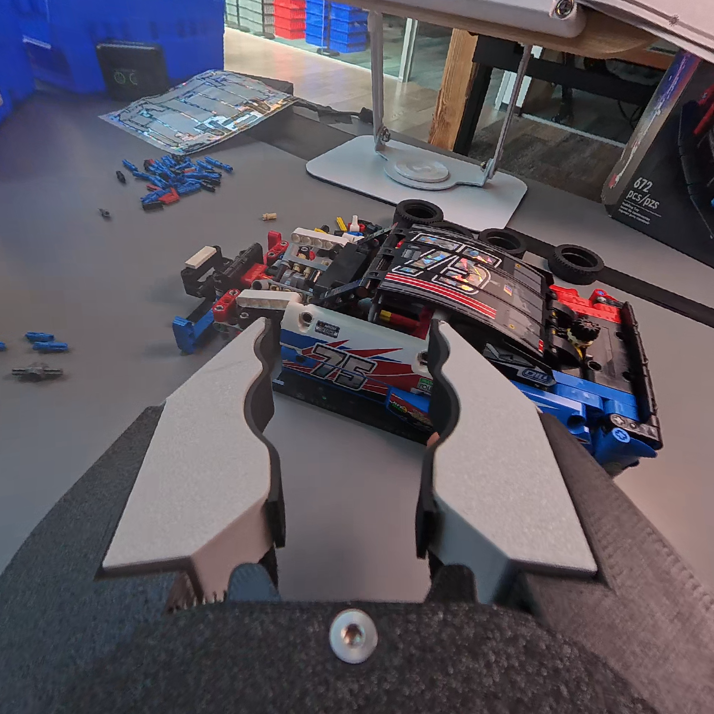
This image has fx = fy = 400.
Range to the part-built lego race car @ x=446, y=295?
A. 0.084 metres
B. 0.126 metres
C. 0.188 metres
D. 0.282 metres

C

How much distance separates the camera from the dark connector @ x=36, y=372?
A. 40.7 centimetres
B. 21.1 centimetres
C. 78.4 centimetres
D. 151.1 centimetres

B

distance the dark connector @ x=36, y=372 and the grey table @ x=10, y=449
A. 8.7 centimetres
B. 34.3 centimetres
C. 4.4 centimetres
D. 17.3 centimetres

C

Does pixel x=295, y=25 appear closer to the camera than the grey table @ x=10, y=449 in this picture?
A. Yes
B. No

B

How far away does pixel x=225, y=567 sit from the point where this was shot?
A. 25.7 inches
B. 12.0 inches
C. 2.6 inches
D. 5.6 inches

C

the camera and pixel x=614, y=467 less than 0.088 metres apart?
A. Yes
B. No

B

